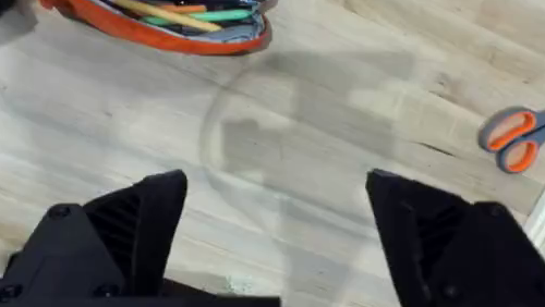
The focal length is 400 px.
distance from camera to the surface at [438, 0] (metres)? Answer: Maybe 0.447 metres.
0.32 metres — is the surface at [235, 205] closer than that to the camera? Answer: Nope
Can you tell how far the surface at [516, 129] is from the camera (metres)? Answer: Somewhere near 0.477 metres.
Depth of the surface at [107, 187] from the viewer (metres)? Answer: 0.468 metres.
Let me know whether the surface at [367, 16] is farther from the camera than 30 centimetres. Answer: Yep
